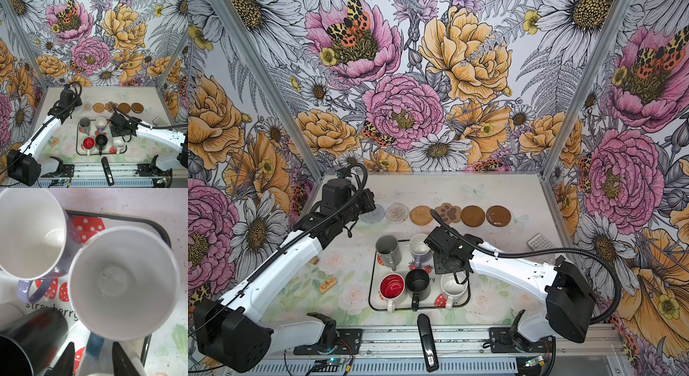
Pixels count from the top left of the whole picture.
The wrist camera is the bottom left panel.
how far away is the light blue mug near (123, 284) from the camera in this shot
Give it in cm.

17.1

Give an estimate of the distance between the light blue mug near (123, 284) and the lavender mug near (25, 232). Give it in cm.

16.0

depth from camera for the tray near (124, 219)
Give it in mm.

162

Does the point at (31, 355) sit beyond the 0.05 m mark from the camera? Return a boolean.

True

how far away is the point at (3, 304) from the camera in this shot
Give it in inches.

7.7

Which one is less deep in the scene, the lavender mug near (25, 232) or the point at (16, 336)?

point at (16, 336)

